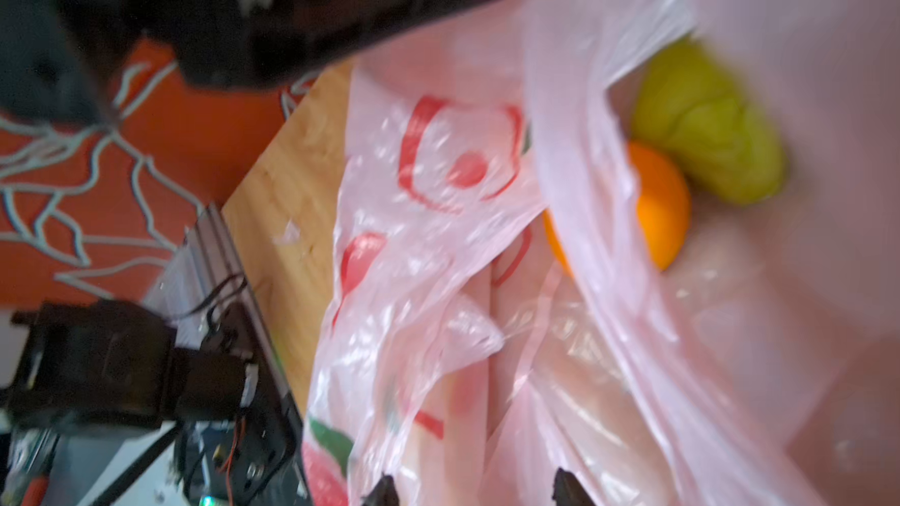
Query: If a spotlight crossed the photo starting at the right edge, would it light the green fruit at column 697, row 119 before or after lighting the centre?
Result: before
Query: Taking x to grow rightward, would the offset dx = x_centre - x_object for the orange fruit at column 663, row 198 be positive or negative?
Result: negative
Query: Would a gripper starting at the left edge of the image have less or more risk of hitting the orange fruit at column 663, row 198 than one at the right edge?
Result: less
